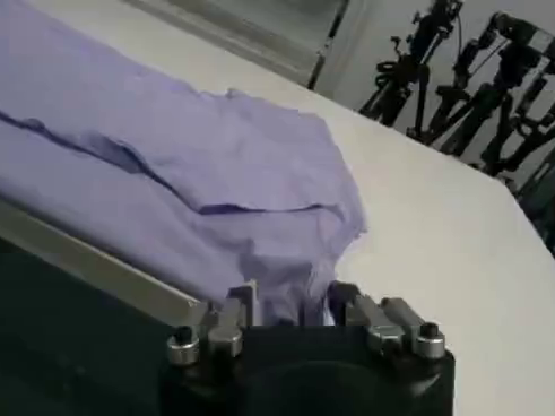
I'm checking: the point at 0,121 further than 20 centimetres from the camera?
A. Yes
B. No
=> A.
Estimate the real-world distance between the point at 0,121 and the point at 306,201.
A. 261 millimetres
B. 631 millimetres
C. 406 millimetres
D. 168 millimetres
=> A.
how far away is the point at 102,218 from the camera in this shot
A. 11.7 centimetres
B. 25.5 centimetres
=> B.
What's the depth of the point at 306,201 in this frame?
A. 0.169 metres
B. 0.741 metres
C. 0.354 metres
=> C.
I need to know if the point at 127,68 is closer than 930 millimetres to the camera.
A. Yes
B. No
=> A.
